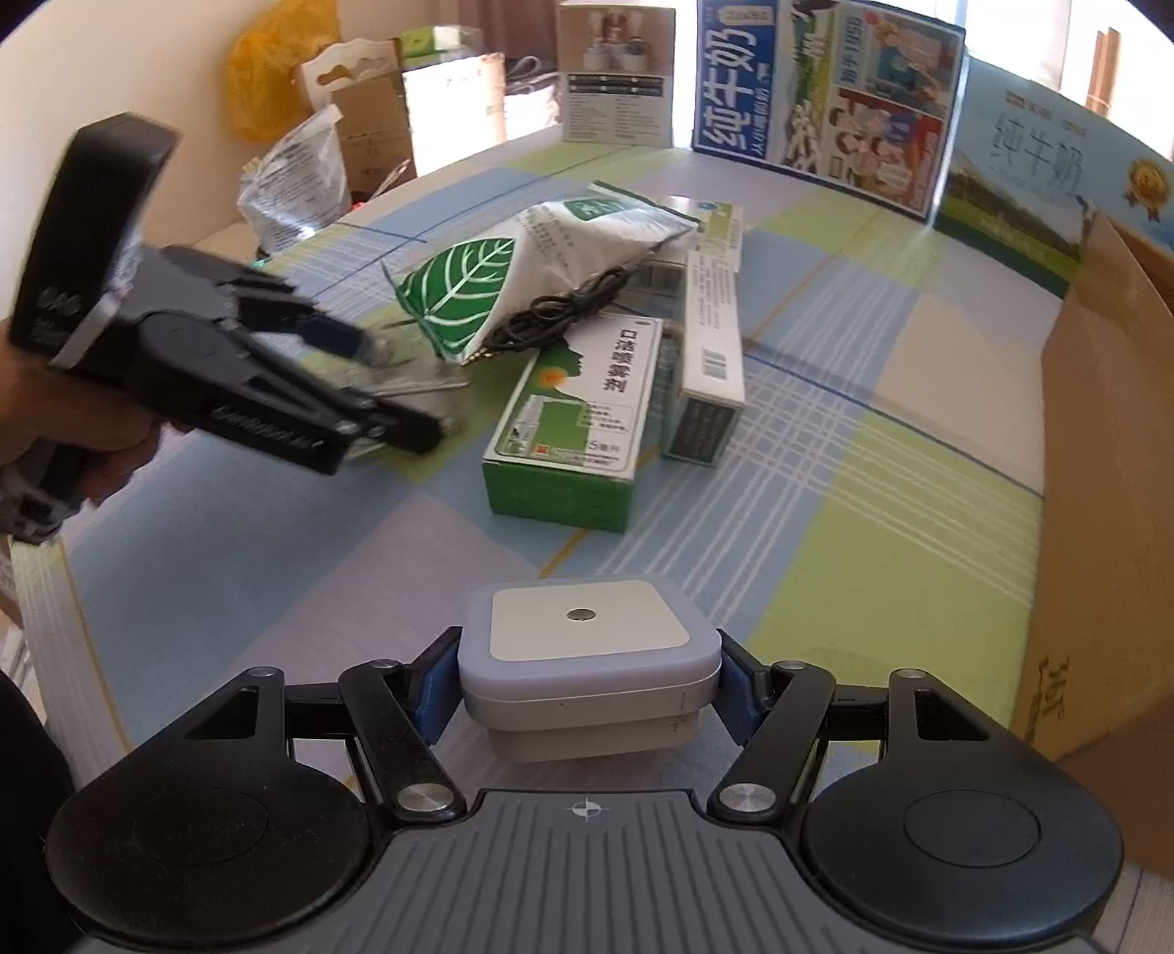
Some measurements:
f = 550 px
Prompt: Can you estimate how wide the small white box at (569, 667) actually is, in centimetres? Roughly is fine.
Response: Just about 5 centimetres.

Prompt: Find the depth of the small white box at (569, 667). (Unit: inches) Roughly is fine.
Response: Its depth is about 4 inches.

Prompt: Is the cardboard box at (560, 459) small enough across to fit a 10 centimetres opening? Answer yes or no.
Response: Yes

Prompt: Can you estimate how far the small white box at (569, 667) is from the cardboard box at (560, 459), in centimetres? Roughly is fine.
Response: That's roughly 11 centimetres.

